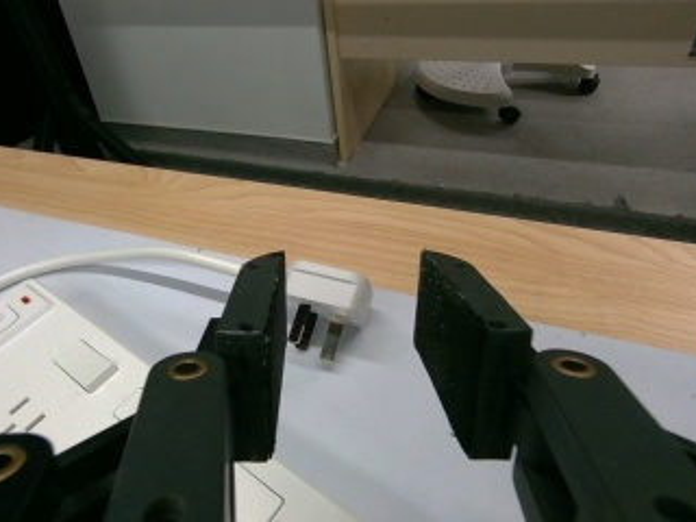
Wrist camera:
nearest pick (the white plug, the surface at (5, 179)): The white plug.
